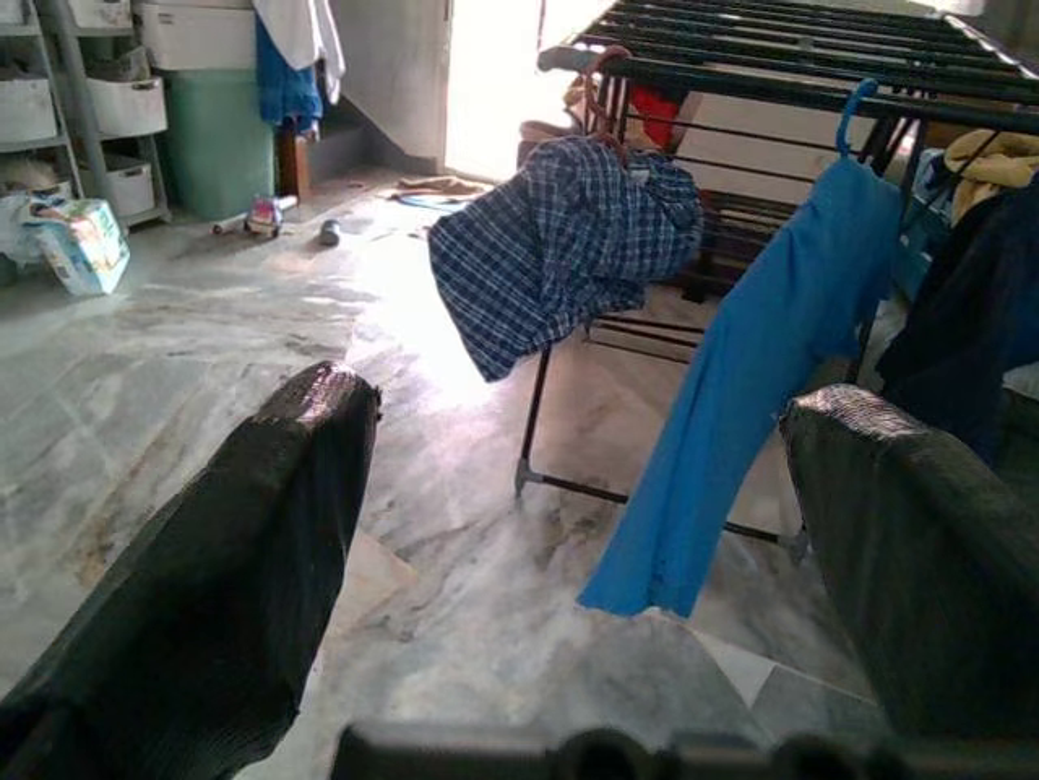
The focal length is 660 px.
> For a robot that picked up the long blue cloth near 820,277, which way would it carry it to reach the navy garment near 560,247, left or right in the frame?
left
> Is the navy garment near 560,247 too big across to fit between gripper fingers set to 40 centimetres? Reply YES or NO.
NO
